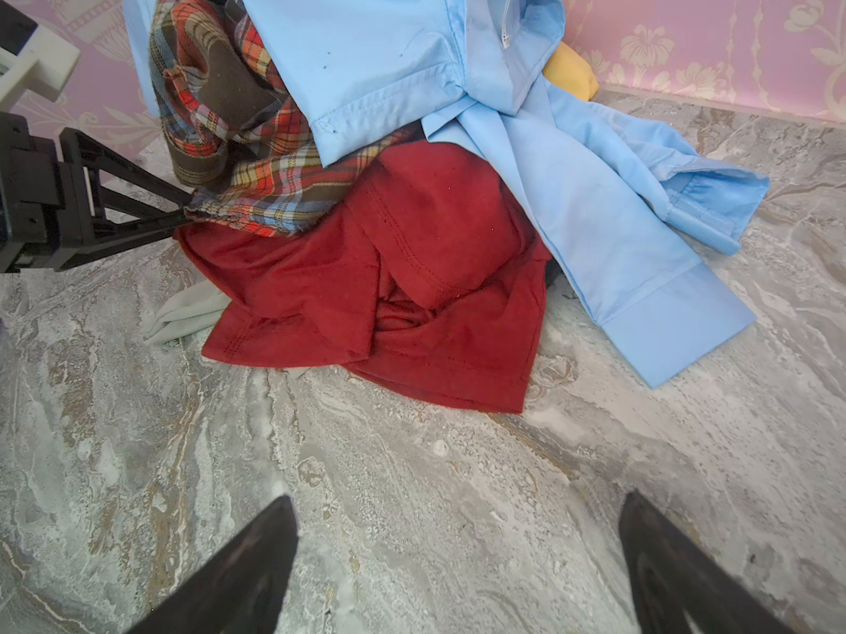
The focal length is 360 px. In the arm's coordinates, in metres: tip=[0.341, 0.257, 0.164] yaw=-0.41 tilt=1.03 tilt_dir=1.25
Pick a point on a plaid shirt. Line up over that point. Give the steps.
Plaid shirt: at (233, 122)
Where the gripper would land: (485, 532)
Offset right in the picture ≈ -0.150 m
Offset up in the picture ≈ 0.222 m
Picture right, in the arm's axes = (cos(yaw), sin(yaw)) = (cos(-0.41), sin(-0.41)) = (0.917, -0.399)
Picture up, in the arm's axes = (-sin(yaw), cos(yaw)) = (0.399, 0.917)
Move = offset right × picture right + offset up × picture up = -0.150 × (0.917, -0.399) + 0.222 × (0.399, 0.917) = (-0.049, 0.263) m
Goal = tip + move = (0.341, 0.257) + (-0.049, 0.263) = (0.292, 0.520) m
Distance to move = √((-0.049)² + 0.263²) = 0.268 m
Lined up to begin with (within 0.02 m)? 0.268 ≥ 0.02, so no
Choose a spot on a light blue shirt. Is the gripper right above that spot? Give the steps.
Light blue shirt: at (379, 64)
Where the gripper would land: (485, 532)
Offset right in the picture ≈ -0.048 m
Offset up in the picture ≈ 0.246 m
Picture right, in the arm's axes = (cos(yaw), sin(yaw)) = (cos(-0.41), sin(-0.41)) = (0.917, -0.399)
Picture up, in the arm's axes = (-sin(yaw), cos(yaw)) = (0.399, 0.917)
Move = offset right × picture right + offset up × picture up = -0.048 × (0.917, -0.399) + 0.246 × (0.399, 0.917) = (0.054, 0.245) m
Goal = tip + move = (0.341, 0.257) + (0.054, 0.245) = (0.395, 0.502) m
Distance to move = √(0.054² + 0.245²) = 0.251 m
Lined up (within 0.02 m)? 0.251 ≥ 0.02, so no
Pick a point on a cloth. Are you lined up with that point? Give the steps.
Cloth: at (336, 292)
Where the gripper would land: (485, 532)
Offset right in the picture ≈ -0.107 m
Offset up in the picture ≈ 0.154 m
Picture right, in the arm's axes = (cos(yaw), sin(yaw)) = (cos(-0.41), sin(-0.41)) = (0.917, -0.399)
Picture up, in the arm's axes = (-sin(yaw), cos(yaw)) = (0.399, 0.917)
Move = offset right × picture right + offset up × picture up = -0.107 × (0.917, -0.399) + 0.154 × (0.399, 0.917) = (-0.037, 0.184) m
Goal = tip + move = (0.341, 0.257) + (-0.037, 0.184) = (0.304, 0.441) m
Distance to move = √((-0.037)² + 0.184²) = 0.188 m
Lined up (within 0.02 m)? 0.188 ≥ 0.02, so no
